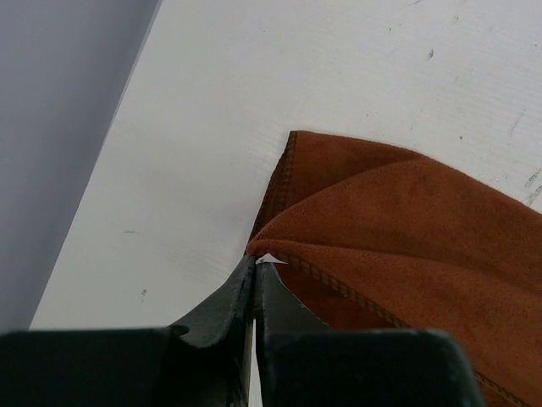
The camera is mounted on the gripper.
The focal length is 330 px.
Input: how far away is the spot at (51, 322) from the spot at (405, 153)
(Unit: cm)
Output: ~30.9 centimetres
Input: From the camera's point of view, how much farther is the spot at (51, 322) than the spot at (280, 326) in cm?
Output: Close to 19.6 centimetres.
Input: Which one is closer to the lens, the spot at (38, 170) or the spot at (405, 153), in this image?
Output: The spot at (405, 153) is closer to the camera.
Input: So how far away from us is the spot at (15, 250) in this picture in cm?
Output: Approximately 27.4 centimetres.
